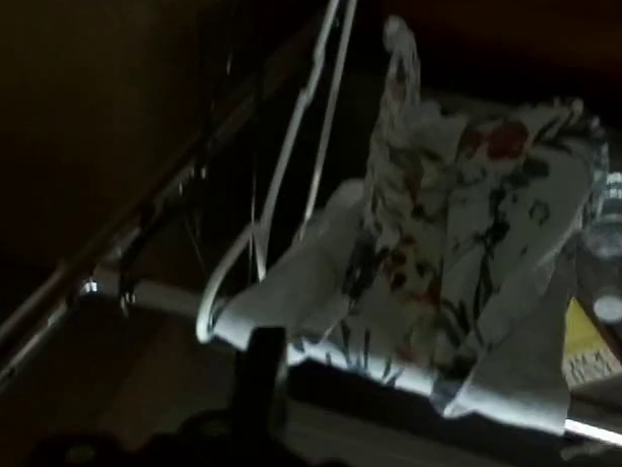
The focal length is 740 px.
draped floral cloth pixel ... (445, 230)
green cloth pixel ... no green cloth in view
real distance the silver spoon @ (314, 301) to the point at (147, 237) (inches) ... not found
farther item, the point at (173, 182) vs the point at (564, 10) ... point at (564, 10)
